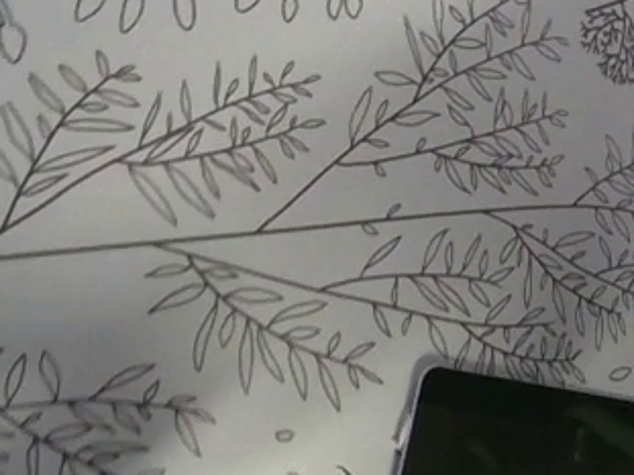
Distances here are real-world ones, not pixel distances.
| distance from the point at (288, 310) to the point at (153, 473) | 3.0 cm. |
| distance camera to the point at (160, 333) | 12.4 cm. |
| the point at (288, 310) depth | 13.3 cm. |
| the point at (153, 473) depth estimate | 12.5 cm. |
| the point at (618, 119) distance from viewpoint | 16.3 cm. |
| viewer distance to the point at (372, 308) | 14.0 cm. |
